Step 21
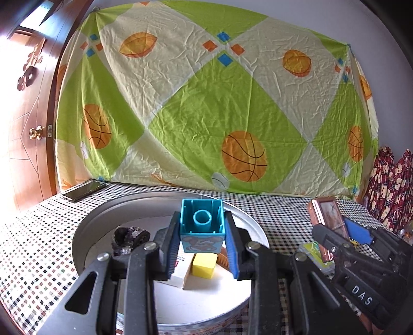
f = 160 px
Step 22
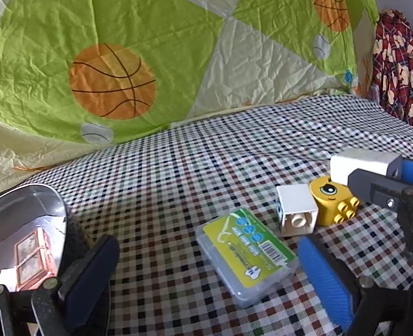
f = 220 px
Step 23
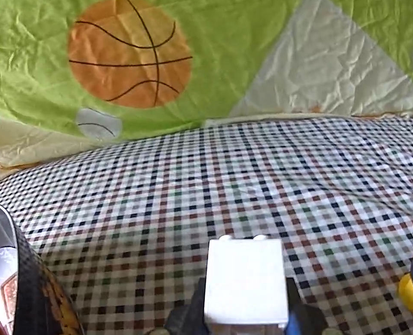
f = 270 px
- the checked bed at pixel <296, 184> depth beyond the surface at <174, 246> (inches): 2.0
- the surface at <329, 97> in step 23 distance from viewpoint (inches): 14.7
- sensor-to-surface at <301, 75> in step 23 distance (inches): 13.8
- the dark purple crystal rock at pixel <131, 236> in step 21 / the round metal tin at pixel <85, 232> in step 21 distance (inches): 2.9
